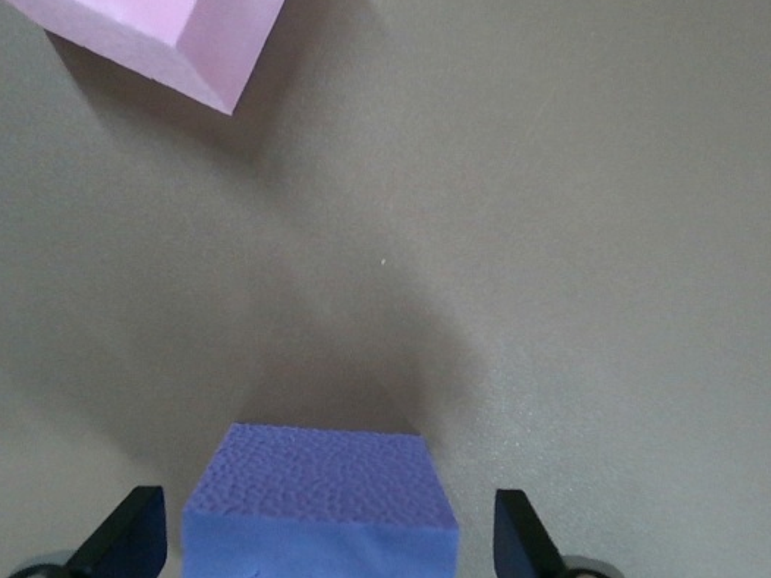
- You're trying to reach the pink block at [182, 15]. Move left or right? Tell me briefly.
- Left for the pink block at [182, 15].
- How long is a straight line from the fingertips to the purple block at [320, 534]? Tell me briefly.
- Around 4.7 cm to the purple block at [320, 534].
- Would the jaws have to travel up or down in the wrist-cam image to be aimed directly at the pink block at [182, 15]? Answer in a sentence.
- Shift up.
